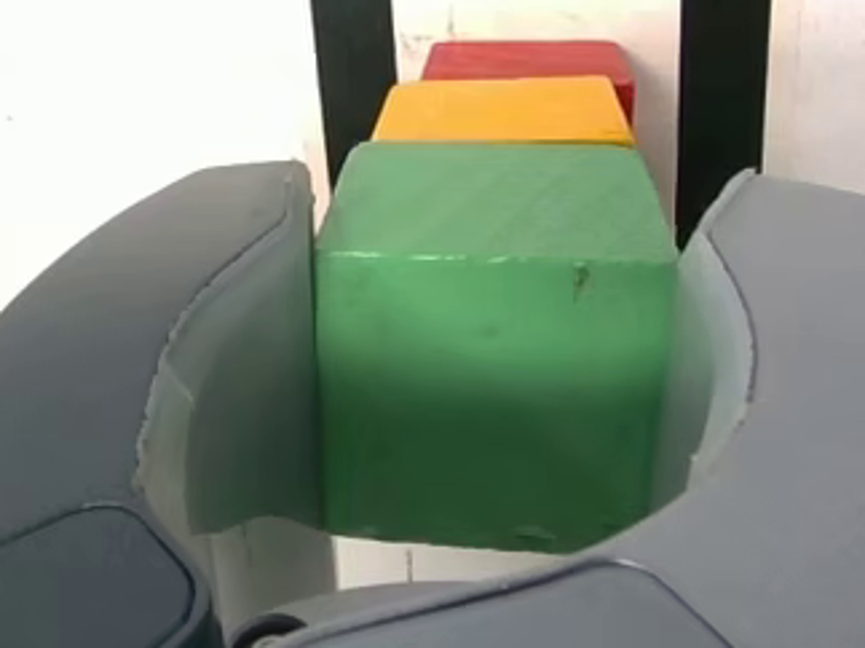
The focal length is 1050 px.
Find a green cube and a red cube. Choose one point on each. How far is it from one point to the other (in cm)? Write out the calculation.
Green cube: at (491, 274), depth: about 11.0 cm
Red cube: at (456, 60), depth: about 21.6 cm
Gap across the image: about 4.5 cm
Depth gap = 21.6 - 11.0 = 10.6 cm
Total distance = sqrt(gap across the image^2 + depth gap^2) = sqrt(4.5^2 + 10.6^2) = 11.5 cm
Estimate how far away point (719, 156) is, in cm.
23.1
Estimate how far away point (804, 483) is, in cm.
6.6
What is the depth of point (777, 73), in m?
0.223
